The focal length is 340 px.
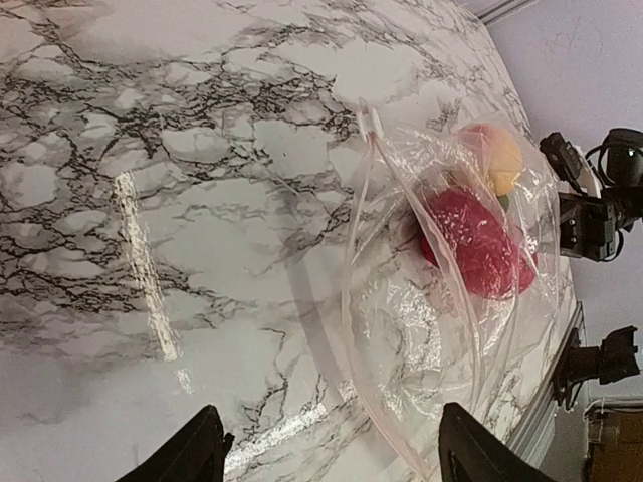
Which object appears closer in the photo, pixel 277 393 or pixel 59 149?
pixel 59 149

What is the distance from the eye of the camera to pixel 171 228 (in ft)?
0.519

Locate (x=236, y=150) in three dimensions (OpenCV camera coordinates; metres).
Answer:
(-0.054, -0.057, 0.189)

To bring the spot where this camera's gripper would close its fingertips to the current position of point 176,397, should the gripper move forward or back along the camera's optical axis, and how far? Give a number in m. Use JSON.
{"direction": "forward", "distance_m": 0.050}

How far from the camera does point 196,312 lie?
6.24 inches

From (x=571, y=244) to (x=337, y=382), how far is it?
0.308 m

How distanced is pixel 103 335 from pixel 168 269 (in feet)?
0.151

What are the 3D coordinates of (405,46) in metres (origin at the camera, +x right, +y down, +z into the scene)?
(0.090, -0.235, 0.341)

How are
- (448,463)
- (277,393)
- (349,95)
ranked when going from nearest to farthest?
(448,463) < (277,393) < (349,95)

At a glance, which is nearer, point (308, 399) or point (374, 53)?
point (308, 399)

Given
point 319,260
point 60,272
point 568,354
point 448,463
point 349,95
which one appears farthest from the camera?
point 568,354

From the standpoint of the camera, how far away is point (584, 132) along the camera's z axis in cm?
56.1

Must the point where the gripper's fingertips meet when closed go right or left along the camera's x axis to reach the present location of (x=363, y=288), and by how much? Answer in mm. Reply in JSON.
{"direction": "right", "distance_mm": 23}

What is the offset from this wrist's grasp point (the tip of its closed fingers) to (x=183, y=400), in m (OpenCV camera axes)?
(-0.072, 0.022, 0.052)

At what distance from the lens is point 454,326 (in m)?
0.287

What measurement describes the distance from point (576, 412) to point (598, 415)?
7.52 inches

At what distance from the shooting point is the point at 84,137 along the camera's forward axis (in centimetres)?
13.5

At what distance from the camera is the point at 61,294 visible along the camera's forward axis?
4.70 inches

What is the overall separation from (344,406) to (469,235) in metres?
0.152

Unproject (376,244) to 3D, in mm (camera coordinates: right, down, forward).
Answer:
(35, -2, 244)

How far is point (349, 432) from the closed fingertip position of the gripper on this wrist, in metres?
0.126

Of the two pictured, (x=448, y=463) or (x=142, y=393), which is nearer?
(x=448, y=463)

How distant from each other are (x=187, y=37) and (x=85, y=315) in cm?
17.6

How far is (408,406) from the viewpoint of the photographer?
0.770ft

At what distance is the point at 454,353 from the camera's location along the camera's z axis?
282 millimetres

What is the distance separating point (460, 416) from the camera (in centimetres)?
7.7

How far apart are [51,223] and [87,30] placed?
120 mm
